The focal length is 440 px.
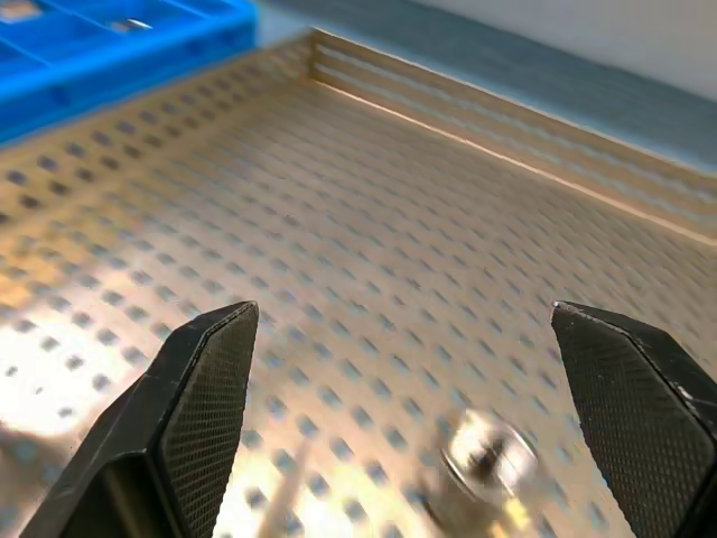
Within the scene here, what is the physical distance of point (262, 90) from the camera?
12.61 inches

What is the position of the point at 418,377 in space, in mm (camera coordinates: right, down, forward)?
(28, 45, 189)

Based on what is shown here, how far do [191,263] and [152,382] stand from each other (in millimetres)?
158

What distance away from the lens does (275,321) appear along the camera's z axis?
0.654 ft

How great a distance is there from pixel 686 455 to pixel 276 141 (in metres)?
0.28

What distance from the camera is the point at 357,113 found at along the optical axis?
339 mm

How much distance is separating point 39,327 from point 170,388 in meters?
0.16

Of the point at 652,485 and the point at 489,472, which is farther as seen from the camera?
the point at 489,472

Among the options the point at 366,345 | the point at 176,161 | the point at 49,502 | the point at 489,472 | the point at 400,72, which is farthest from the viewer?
the point at 400,72

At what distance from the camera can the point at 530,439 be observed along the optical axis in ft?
0.57

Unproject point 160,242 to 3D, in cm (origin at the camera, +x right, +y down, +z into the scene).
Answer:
(-9.7, -1.5, 22.3)

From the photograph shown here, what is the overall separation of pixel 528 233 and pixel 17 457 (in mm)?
262

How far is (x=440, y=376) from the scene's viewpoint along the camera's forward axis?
7.50 inches

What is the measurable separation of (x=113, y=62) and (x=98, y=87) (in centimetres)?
1.6

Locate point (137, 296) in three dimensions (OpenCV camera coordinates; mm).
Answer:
(-98, 11, 199)

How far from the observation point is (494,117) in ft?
1.04

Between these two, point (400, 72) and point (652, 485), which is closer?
point (652, 485)

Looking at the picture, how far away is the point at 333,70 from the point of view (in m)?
0.36

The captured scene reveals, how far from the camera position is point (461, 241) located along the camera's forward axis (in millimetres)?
252

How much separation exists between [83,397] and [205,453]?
0.12m

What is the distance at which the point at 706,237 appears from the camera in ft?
0.94

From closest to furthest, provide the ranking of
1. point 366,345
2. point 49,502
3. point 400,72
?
point 49,502 → point 366,345 → point 400,72
